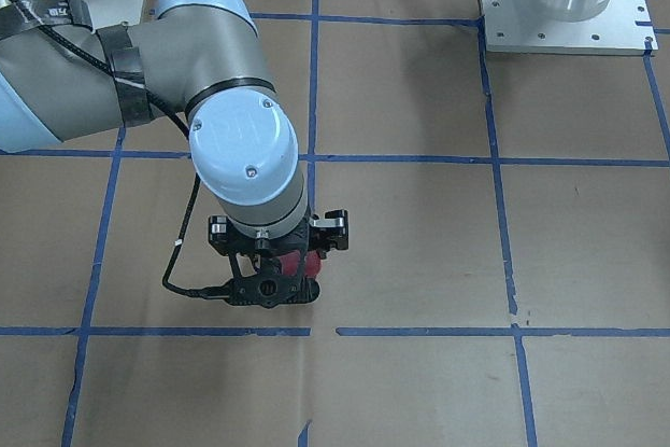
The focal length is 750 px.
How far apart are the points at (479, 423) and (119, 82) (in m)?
0.51
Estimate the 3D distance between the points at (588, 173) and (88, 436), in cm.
67.6
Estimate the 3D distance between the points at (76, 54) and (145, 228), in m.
0.37
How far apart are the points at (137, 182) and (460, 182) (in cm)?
40.8
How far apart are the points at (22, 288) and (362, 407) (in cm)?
41.6
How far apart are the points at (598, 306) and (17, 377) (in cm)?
66.0
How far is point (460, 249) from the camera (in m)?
0.91
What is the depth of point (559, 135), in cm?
100.9
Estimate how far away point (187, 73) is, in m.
0.58
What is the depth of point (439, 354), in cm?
84.5
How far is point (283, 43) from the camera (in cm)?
106.3
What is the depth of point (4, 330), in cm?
83.5
